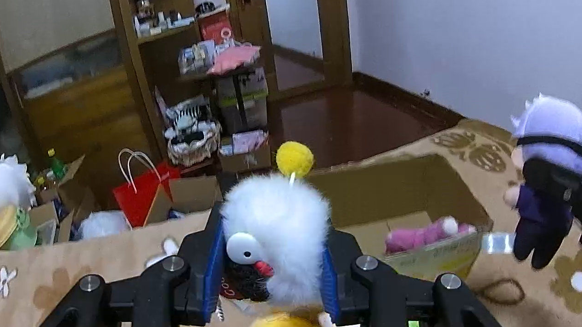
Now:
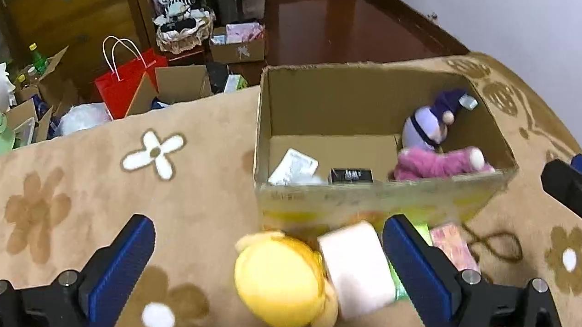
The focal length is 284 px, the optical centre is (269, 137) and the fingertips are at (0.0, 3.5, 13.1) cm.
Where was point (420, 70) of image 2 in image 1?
[396, 160]
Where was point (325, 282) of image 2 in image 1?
out of view
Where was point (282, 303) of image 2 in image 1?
out of view
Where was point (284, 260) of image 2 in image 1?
out of view
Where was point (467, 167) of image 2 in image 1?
[442, 235]
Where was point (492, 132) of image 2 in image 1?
[468, 198]
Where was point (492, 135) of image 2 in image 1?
[468, 200]
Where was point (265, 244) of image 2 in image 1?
[273, 324]
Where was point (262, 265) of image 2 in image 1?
out of view
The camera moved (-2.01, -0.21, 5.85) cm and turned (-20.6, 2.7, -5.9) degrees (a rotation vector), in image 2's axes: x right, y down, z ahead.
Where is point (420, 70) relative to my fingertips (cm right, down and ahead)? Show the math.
Match in image 1: (396, 160)
Lens distortion: too large to triangulate
Depth ≈ 27.6 cm
Right of the camera ≈ 16.7 cm
Down from the camera ≈ -7.4 cm
Offset = (right, down, depth) - fingertips = (16.7, -7.4, 27.6) - (0.0, 3.5, 13.1) = (16.7, -10.9, 14.5) cm
Would closing now pinch that exact spot? no
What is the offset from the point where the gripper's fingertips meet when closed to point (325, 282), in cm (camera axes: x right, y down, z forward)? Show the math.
Match in image 1: out of view, so can't triangulate
Depth ≈ 20.4 cm
Right of the camera ≈ 4.5 cm
Down from the camera ≈ 11.7 cm
Offset = (right, down, depth) - fingertips = (4.5, 11.7, 20.4) - (0.0, 3.5, 13.1) = (4.5, 8.2, 7.3) cm
Would closing now pinch that exact spot? no
